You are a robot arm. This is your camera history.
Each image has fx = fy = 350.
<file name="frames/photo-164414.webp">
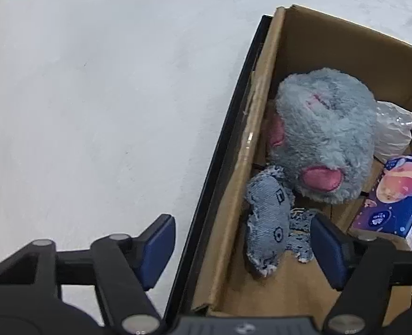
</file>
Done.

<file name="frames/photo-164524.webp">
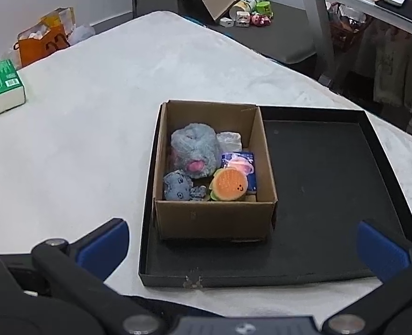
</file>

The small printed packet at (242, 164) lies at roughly 551 mm from the camera.
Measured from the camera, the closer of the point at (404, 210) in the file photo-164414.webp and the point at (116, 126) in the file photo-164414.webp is the point at (404, 210) in the file photo-164414.webp.
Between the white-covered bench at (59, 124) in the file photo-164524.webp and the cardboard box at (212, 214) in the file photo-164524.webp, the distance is 421 mm.
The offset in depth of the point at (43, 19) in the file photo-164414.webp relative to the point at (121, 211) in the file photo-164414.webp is 128 mm.
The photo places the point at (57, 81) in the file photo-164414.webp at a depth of 324 mm.
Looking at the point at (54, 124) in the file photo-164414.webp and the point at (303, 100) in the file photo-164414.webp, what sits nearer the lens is the point at (303, 100) in the file photo-164414.webp.
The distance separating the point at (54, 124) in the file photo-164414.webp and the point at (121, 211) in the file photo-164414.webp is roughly 111 mm.
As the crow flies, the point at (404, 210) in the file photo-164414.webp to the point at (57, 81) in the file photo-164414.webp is 324 mm.
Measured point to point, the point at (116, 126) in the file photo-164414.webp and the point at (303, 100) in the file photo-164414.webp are 161 mm apart.
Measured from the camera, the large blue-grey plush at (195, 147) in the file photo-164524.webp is 522 mm away.
